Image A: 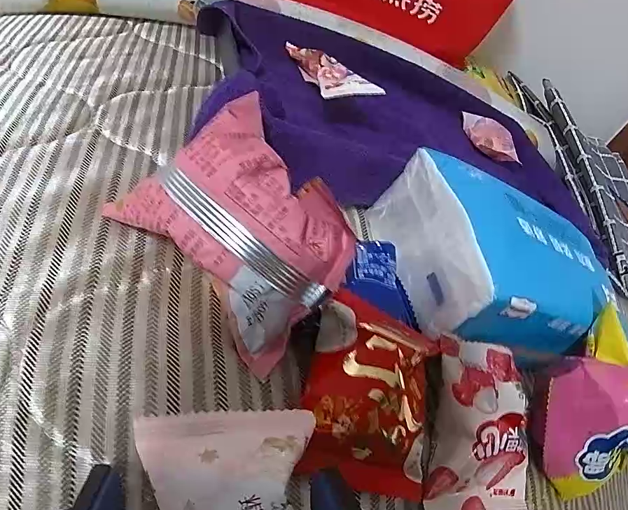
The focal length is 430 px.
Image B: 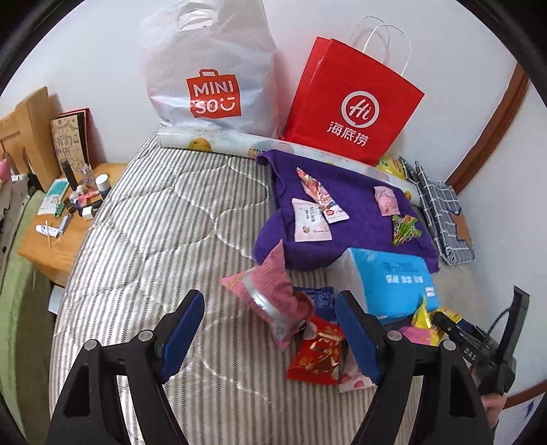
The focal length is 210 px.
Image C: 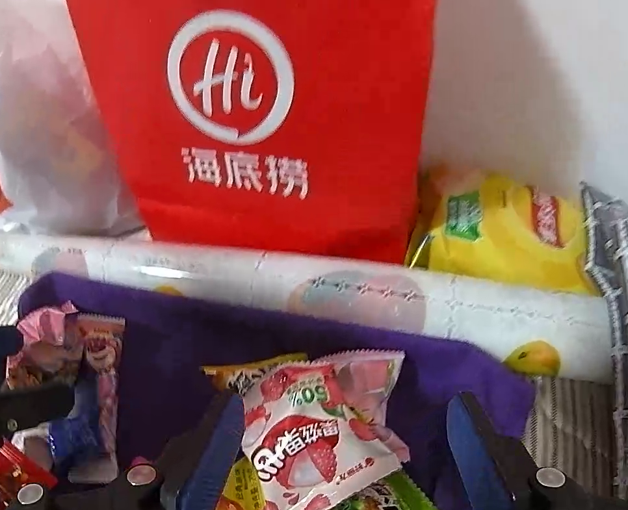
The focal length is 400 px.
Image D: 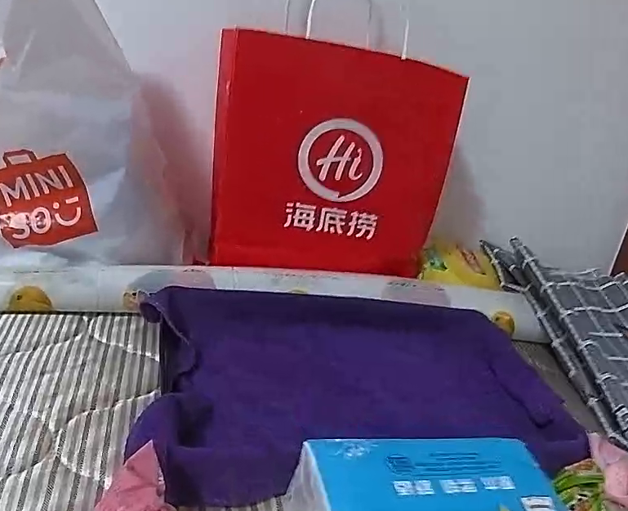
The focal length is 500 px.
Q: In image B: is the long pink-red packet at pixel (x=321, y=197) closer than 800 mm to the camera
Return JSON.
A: {"answer": true}
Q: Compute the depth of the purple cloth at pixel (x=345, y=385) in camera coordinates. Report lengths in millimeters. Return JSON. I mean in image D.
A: {"answer_mm": 403}
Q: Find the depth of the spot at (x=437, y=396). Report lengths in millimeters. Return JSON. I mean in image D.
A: {"answer_mm": 416}
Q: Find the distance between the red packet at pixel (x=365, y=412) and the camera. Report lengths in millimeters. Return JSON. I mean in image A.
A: {"answer_mm": 131}
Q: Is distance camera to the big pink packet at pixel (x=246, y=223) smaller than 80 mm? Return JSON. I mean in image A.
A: {"answer": false}
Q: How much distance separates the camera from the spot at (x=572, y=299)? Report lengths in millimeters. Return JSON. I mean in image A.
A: {"answer_mm": 179}
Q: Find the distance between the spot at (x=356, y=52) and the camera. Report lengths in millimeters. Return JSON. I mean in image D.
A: {"answer_mm": 454}
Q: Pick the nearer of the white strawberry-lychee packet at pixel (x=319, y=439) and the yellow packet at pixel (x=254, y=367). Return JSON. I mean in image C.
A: {"answer": "white strawberry-lychee packet"}
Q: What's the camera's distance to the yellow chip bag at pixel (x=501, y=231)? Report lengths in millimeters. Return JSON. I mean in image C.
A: {"answer_mm": 268}
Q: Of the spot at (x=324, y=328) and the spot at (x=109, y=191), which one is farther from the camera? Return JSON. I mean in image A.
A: {"answer": "spot at (x=109, y=191)"}
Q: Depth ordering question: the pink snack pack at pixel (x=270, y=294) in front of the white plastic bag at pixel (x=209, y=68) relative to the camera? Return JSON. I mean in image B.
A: {"answer": true}
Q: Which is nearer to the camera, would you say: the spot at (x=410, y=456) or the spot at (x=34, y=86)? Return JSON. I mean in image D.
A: {"answer": "spot at (x=410, y=456)"}
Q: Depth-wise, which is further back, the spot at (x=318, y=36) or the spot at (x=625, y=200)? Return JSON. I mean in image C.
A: {"answer": "spot at (x=625, y=200)"}
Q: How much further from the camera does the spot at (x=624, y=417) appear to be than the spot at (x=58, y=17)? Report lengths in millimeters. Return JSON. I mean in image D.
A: {"answer_mm": 88}
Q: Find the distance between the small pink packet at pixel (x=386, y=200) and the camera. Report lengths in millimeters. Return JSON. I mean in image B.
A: {"answer_mm": 391}
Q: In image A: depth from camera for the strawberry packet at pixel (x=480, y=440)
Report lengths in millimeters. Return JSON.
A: {"answer_mm": 142}
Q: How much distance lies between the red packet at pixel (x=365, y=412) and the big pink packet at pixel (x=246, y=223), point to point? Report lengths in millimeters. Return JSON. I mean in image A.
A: {"answer_mm": 70}
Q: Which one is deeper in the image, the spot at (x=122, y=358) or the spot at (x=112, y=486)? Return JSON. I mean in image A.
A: {"answer": "spot at (x=122, y=358)"}
